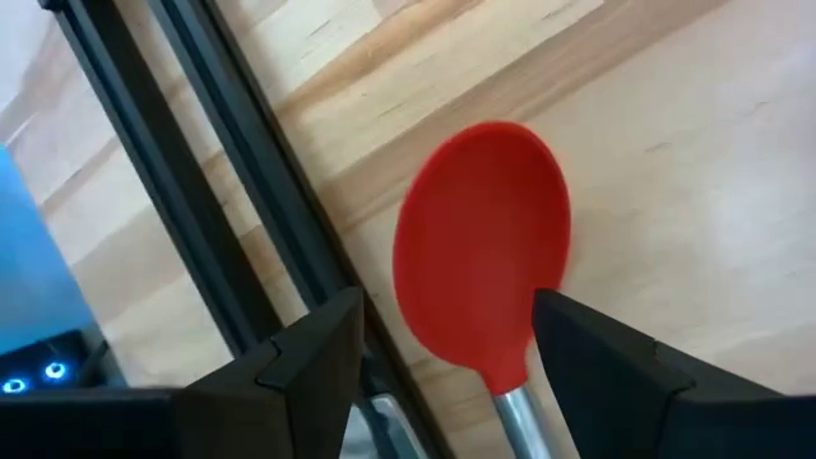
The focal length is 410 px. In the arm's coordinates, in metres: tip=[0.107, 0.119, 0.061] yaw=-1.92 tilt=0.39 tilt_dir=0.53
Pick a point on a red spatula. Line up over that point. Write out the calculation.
Red spatula: at (482, 249)
Spot straight below the gripper: (476, 274)
Offset right in the picture ≈ 0.003 m
Offset up in the picture ≈ 0.010 m
Picture right, in the arm's axes = (cos(yaw), sin(yaw)) = (cos(-1.92), sin(-1.92)) = (-0.342, -0.940)
Picture up, in the arm's axes = (-sin(yaw), cos(yaw)) = (0.940, -0.342)
Move = offset right * picture right + offset up * picture up = 0.003 * (-0.342, -0.940) + 0.010 * (0.940, -0.342) = (0.008, -0.006) m
New position = tip + move = (0.107, 0.119) + (0.008, -0.006) = (0.115, 0.113) m
Distance to move = sqrt(0.008^2 + (-0.006)^2) = 0.010 m
Lined up to begin with (within 0.02 m)? 0.010 < 0.02, so yes
